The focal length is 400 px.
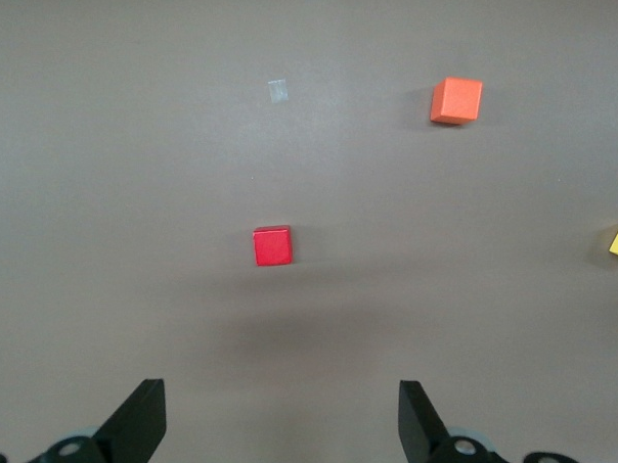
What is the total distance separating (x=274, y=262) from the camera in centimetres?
54.8

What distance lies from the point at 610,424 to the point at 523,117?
52.0cm

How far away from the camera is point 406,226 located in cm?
59.1

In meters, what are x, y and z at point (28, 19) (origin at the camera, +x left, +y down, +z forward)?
(0.384, -0.290, 0.544)

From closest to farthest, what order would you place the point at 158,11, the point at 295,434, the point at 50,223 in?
the point at 158,11 < the point at 50,223 < the point at 295,434

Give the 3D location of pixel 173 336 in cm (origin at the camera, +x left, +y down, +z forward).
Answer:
(21.0, 16.3, 60.8)

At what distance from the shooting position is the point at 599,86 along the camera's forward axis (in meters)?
0.568

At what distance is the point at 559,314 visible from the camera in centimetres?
61.3

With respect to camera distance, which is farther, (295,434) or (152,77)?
(295,434)

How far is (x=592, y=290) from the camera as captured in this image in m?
0.609

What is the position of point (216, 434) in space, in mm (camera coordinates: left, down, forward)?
(150, 330, 632)

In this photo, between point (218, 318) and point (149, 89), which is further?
point (218, 318)

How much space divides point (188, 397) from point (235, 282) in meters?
0.204

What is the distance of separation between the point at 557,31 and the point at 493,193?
238mm

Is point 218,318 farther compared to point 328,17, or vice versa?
point 218,318

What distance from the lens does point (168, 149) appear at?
1.872 feet

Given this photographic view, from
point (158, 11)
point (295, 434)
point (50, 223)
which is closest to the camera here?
point (158, 11)

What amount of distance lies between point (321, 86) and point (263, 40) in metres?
0.102

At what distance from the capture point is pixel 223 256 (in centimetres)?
59.3

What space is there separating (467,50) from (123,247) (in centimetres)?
57.3

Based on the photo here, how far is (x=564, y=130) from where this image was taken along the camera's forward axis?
575mm

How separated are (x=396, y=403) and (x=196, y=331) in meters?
0.337

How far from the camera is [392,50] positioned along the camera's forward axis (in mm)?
557
